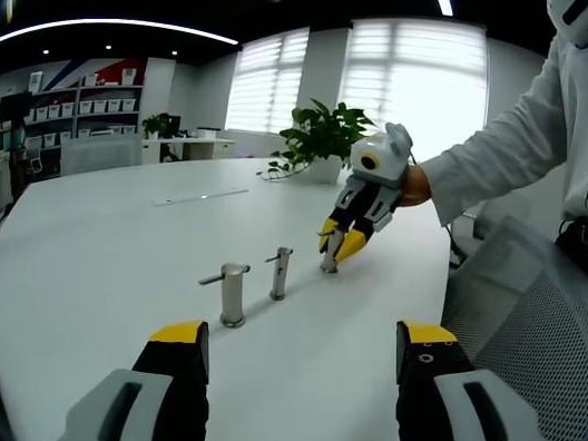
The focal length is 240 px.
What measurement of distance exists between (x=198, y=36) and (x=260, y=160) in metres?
4.356

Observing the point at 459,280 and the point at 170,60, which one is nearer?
the point at 459,280

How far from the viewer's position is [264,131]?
11.326ft

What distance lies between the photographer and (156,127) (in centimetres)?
266.5

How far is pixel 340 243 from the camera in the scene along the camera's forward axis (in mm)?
310

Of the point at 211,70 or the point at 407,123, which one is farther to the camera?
the point at 211,70

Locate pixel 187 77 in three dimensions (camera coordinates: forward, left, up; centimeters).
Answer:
(441.8, 255.1, 339.8)

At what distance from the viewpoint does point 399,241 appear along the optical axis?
0.487 meters

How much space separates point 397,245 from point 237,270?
0.375 metres

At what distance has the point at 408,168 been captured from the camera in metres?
0.308

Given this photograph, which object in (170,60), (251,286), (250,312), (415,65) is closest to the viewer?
(250,312)

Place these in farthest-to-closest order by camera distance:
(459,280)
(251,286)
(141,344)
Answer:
(459,280) > (251,286) > (141,344)

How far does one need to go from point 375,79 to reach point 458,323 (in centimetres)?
273.3

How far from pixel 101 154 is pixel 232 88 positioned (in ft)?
12.255

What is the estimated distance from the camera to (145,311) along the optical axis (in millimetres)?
197

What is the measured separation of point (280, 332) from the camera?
8.40 inches

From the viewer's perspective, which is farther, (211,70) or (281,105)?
(211,70)

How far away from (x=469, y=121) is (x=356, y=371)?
8.267ft

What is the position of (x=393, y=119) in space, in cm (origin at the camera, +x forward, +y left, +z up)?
(220.3, -106.8, 108.8)

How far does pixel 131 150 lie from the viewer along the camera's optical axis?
87.6 centimetres

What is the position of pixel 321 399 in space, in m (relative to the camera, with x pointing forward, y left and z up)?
(0.145, -0.021, -0.141)

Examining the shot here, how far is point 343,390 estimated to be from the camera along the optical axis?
0.155 meters

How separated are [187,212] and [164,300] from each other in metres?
0.282
